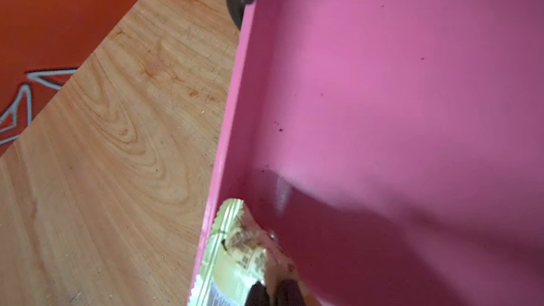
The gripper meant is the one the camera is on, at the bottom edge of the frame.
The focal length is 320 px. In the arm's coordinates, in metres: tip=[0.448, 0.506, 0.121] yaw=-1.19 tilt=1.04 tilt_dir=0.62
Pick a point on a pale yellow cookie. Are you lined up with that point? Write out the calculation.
Pale yellow cookie: at (221, 283)
Where the gripper would land if lowered straight down: (275, 300)
Gap right in the picture: about -0.021 m
Gap up in the picture: about 0.005 m
Picture right, in the arm's axes = (cos(yaw), sin(yaw)) = (cos(-1.19), sin(-1.19)) = (0.372, -0.928)
Picture up, in the arm's axes = (-sin(yaw), cos(yaw)) = (0.928, 0.372)
Move = gap right * picture right + gap up * picture up = -0.021 * (0.372, -0.928) + 0.005 * (0.928, 0.372) = (-0.003, 0.021) m
Goal = tip + move = (0.448, 0.506) + (-0.003, 0.021) = (0.445, 0.527) m
Length of the move = sqrt((-0.003)^2 + 0.021^2) = 0.021 m
Lined up (within 0.02 m)? 0.021 >= 0.02, so no
